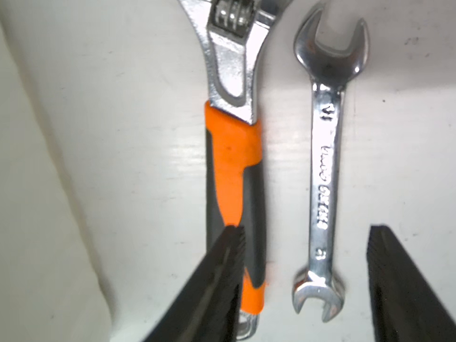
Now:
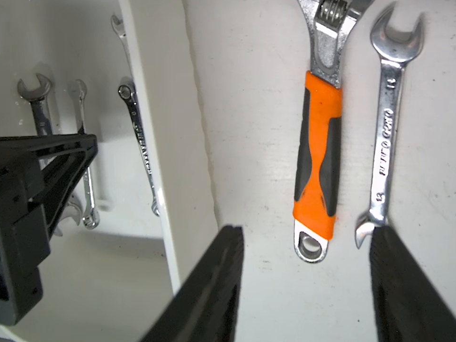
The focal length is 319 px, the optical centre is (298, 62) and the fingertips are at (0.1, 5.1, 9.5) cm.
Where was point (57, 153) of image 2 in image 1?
out of view
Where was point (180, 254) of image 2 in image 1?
out of view
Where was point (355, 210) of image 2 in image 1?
[291, 267]
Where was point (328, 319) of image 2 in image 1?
out of view
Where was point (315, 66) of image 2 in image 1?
[216, 96]
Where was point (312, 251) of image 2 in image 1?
[239, 323]
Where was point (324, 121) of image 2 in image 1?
[235, 171]
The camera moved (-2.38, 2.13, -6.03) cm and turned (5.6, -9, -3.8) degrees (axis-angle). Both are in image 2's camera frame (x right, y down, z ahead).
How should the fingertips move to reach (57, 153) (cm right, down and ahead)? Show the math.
Same point in image 1: out of view, so can't triangulate
Depth by eye ≈ 18.9 cm
Right of the camera ≈ -14.4 cm
Down from the camera ≈ 5.0 cm
From the fingertips = (right, down, depth) − fingertips = (-14.4, 5.0, 18.9) − (0.1, 5.1, 9.5) = (-14.5, -0.1, 9.4) cm
Between the fingers? no
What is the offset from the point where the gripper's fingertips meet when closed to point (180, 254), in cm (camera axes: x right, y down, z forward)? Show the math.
Same point in image 1: out of view, so can't triangulate
Depth by eye ≈ 17.4 cm
Right of the camera ≈ -6.5 cm
Down from the camera ≈ 9.8 cm
From the fingertips = (right, down, depth) − fingertips = (-6.5, 9.8, 17.4) − (0.1, 5.1, 9.5) = (-6.6, 4.7, 7.9) cm
Between the fingers? no
